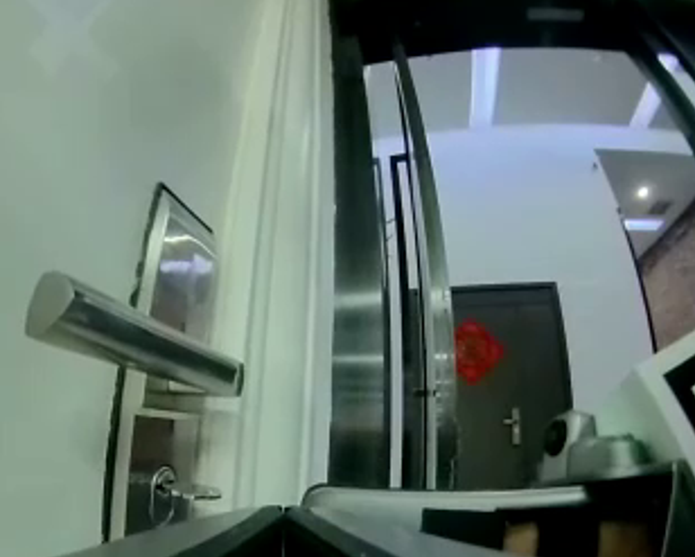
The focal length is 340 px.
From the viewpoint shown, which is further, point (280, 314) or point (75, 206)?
point (280, 314)

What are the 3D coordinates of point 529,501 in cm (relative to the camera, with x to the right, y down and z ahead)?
(5.5, 6.0, 8.2)

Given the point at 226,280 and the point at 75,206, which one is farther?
the point at 226,280

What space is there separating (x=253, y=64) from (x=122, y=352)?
441 millimetres

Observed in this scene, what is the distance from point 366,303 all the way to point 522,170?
4.323 metres

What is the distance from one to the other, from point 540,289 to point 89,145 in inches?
173.29

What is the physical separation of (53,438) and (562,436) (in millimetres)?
238

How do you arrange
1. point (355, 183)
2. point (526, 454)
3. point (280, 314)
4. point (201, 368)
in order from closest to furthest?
point (201, 368), point (280, 314), point (355, 183), point (526, 454)

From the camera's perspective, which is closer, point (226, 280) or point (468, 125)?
point (226, 280)

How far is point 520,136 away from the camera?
426.6 centimetres

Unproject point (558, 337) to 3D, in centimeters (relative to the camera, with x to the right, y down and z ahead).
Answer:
(241.6, 57.8, 369.0)

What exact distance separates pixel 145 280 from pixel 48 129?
0.104 meters

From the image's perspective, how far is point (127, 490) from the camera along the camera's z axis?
134mm

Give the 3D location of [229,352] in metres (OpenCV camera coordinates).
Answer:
(-0.091, 0.057, 0.248)

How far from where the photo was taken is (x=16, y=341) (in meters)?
0.104

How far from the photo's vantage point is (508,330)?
375.6cm

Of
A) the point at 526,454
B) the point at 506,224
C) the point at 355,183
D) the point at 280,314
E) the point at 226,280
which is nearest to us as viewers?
the point at 226,280

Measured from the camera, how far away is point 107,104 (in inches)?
6.84

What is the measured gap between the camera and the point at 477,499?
8.8 cm

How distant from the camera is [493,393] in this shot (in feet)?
11.648

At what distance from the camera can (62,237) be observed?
0.136 meters

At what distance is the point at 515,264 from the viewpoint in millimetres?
3900

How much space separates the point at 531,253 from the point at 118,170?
14.338ft
